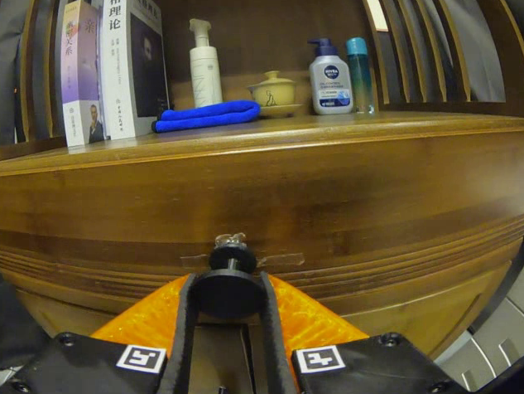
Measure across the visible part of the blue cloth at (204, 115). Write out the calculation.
Physical size ≈ 13.5 cm
Edges: (155, 121), (259, 109)
Size in the image = √((259 − 155)² + (121 − 109)²) = 105 px
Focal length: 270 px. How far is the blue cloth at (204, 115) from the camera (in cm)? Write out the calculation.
Distance = focal length × physical size ÷ size in the image = 270 × 13.5 ÷ 105 = 34.7 cm
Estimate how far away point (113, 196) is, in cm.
16.0
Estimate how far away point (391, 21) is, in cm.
32.5
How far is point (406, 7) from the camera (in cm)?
26.9
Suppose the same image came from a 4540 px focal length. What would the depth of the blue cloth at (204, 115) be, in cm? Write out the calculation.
Distance = focal length × physical size ÷ size in the image = 4540 × 13.5 ÷ 105 = 583.7 cm
